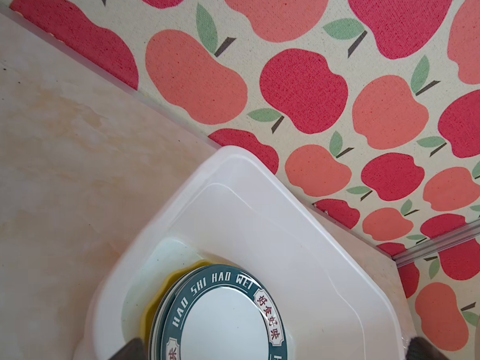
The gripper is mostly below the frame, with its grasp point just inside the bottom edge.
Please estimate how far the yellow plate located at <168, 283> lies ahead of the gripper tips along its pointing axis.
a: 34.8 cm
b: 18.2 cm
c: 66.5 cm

b

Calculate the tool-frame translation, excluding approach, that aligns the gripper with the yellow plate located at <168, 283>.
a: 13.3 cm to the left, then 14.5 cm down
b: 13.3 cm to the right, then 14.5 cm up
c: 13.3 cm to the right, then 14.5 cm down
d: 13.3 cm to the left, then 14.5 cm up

a

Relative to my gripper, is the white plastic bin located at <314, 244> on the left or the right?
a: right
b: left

a

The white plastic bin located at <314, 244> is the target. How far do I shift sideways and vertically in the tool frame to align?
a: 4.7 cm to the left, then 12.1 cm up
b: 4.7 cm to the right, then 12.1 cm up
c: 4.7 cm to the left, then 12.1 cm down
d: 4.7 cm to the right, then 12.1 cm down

d

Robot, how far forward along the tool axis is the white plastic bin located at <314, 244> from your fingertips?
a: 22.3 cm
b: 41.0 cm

a

